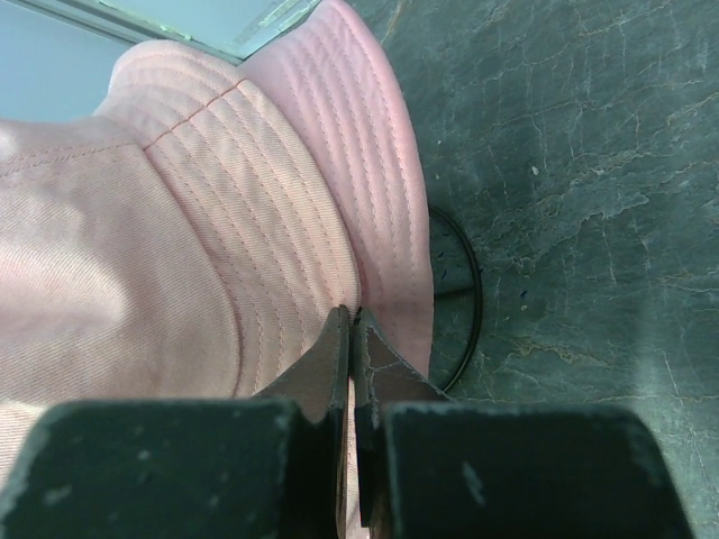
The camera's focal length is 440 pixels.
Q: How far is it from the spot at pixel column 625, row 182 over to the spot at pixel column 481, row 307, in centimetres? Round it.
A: 10 centimetres
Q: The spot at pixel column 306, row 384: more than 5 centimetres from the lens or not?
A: Yes
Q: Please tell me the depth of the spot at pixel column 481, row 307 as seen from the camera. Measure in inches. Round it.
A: 10 inches
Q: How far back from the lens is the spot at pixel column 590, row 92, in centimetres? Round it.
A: 22 centimetres
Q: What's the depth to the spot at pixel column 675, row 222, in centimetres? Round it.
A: 18 centimetres
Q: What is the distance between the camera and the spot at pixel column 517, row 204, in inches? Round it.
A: 10 inches
